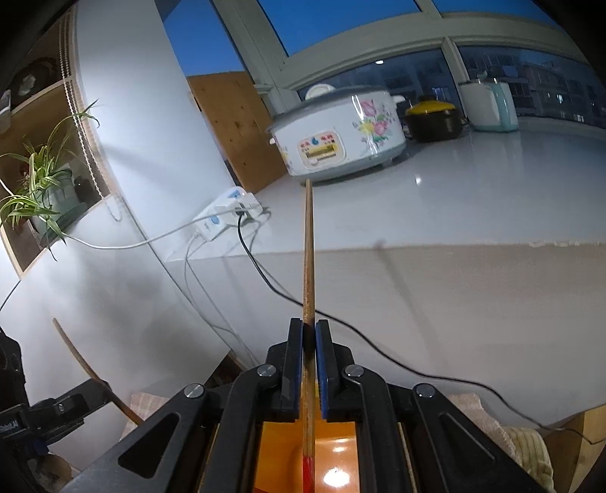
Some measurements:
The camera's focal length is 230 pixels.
The picture puts the surface at 370,200 at a depth of 28.0cm.
Along the camera's viewing axis, the surface at 240,391 is 6.7cm out.
Relative to the camera, the surface at 374,186 sits at a depth of 31.9cm.
